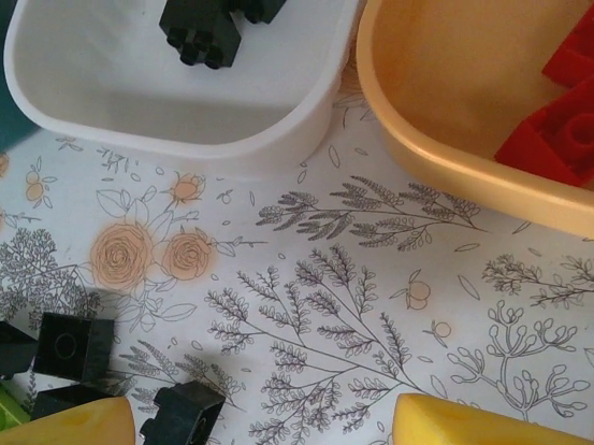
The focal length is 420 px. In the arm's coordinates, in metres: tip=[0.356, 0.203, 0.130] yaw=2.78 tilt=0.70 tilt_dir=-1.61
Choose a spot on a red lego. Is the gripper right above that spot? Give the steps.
Red lego: at (554, 144)
Going straight down, the gripper lands at: (323, 381)
Gap right in the image ≈ 0.098 m
Gap up in the image ≈ 0.089 m
Image right, in the arm's axes = (cos(yaw), sin(yaw)) = (cos(2.78), sin(2.78)) = (-0.935, 0.354)
Image up, in the arm's axes = (-sin(yaw), cos(yaw)) = (-0.354, -0.935)
Move = gap right × image right + gap up × image up = 0.098 × (-0.935, 0.354) + 0.089 × (-0.354, -0.935) = (-0.123, -0.049) m
Goal = tip + move = (0.356, 0.203) + (-0.123, -0.049) = (0.233, 0.154) m
Distance to move = √((-0.123)² + (-0.049)²) = 0.132 m
Lined up (within 0.02 m)? 0.132 ≥ 0.02, so no
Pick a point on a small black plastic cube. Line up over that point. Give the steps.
Small black plastic cube: at (189, 407)
Going straight down, the gripper lands at: (323, 381)
Gap right in the image ≈ -0.055 m
Gap up in the image ≈ -0.009 m
Image right, in the arm's axes = (cos(yaw), sin(yaw)) = (cos(2.78), sin(2.78)) = (-0.935, 0.354)
Image up, in the arm's axes = (-sin(yaw), cos(yaw)) = (-0.354, -0.935)
Move = gap right × image right + gap up × image up = -0.055 × (-0.935, 0.354) + (-0.009) × (-0.354, -0.935) = (0.055, -0.011) m
Goal = tip + move = (0.356, 0.203) + (0.055, -0.011) = (0.411, 0.192) m
Distance to move = √(0.055² + (-0.011)²) = 0.056 m
Lined up already (within 0.02 m)? 0.056 ≥ 0.02, so no
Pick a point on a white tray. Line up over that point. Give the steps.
White tray: at (95, 72)
Going straight down, the gripper lands at: (323, 381)
Gap right in the image ≈ -0.125 m
Gap up in the image ≈ 0.180 m
Image right, in the arm's axes = (cos(yaw), sin(yaw)) = (cos(2.78), sin(2.78)) = (-0.935, 0.354)
Image up, in the arm's axes = (-sin(yaw), cos(yaw)) = (-0.354, -0.935)
Move = gap right × image right + gap up × image up = -0.125 × (-0.935, 0.354) + 0.180 × (-0.354, -0.935) = (0.053, -0.213) m
Goal = tip + move = (0.356, 0.203) + (0.053, -0.213) = (0.409, -0.010) m
Distance to move = √(0.053² + (-0.213)²) = 0.219 m
Lined up already (within 0.02 m)? 0.219 ≥ 0.02, so no
